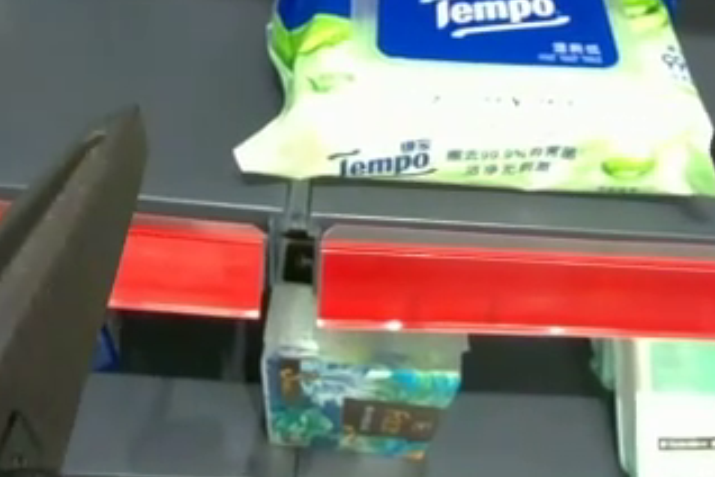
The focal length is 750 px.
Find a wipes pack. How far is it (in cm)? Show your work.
Position in the image: (484, 75)
Edges: (274, 65), (692, 84)
Size in pixels = sqrt((692 - 274)^2 + (84 - 65)^2) = 418 px
Actual size: about 17.3 cm
Depth = focal length * actual size / size in pixels = 750 * 17.3 / 418 = 31.0 cm
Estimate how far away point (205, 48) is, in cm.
35.6
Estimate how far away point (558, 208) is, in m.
0.319
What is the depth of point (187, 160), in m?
0.313
